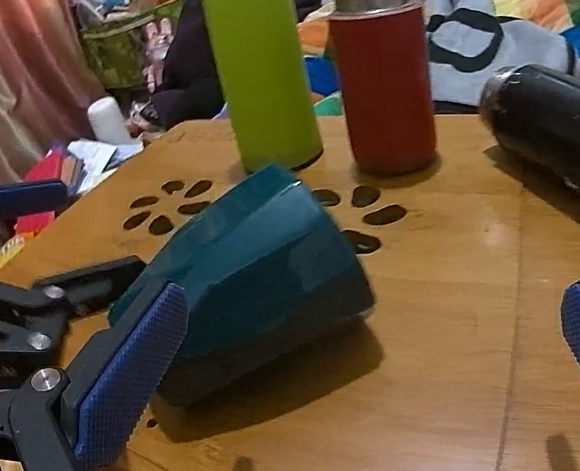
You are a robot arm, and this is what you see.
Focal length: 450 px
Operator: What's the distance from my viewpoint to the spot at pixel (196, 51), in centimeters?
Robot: 101.1 centimeters, roughly.
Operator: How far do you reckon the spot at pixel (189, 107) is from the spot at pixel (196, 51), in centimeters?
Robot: I get 25.9 centimeters.
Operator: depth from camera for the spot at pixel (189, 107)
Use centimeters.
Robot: The spot at pixel (189, 107) sits about 84.2 centimeters away.
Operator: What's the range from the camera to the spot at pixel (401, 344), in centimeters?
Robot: Around 18.0 centimeters.
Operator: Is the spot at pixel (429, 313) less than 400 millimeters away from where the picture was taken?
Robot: yep
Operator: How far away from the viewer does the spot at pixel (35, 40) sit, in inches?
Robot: The camera is 61.9 inches from the spot at pixel (35, 40).
